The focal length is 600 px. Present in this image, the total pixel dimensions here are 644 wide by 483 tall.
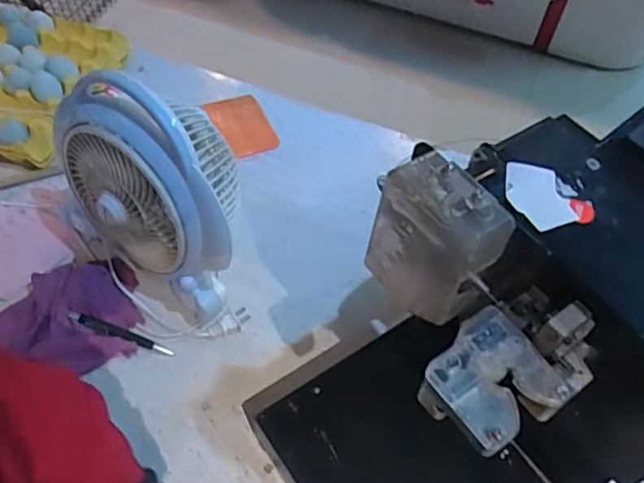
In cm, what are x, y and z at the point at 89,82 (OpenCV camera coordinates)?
(-23.3, -15.9, 59.8)

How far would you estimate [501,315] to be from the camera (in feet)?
1.086

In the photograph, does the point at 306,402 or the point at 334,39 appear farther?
the point at 334,39

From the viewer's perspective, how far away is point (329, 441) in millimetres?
573

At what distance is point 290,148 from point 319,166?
0.193 ft

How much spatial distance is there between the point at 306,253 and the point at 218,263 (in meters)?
0.168

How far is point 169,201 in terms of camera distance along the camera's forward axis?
0.605m

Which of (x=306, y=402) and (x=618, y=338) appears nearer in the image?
(x=618, y=338)

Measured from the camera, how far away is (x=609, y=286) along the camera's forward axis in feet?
1.026

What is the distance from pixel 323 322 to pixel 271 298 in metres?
0.070

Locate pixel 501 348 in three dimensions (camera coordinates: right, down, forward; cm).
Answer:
(9.6, 5.7, 32.1)

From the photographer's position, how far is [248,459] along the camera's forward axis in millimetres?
623

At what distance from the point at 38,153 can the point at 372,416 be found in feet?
1.927

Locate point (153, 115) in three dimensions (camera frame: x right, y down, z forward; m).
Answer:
(-0.168, -0.126, 0.594)

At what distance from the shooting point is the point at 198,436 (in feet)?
2.084

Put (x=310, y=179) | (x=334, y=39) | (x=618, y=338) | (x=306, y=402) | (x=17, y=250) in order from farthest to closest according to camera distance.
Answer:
1. (x=334, y=39)
2. (x=310, y=179)
3. (x=17, y=250)
4. (x=306, y=402)
5. (x=618, y=338)

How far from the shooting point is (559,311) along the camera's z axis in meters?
0.320

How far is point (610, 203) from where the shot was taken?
1.125 feet

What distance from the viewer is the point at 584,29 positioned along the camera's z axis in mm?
1909

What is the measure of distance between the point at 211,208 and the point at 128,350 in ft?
0.658

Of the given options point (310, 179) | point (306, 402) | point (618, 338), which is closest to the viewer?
point (618, 338)

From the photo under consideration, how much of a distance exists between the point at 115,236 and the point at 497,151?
0.446 metres

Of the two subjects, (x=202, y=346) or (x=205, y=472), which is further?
(x=202, y=346)
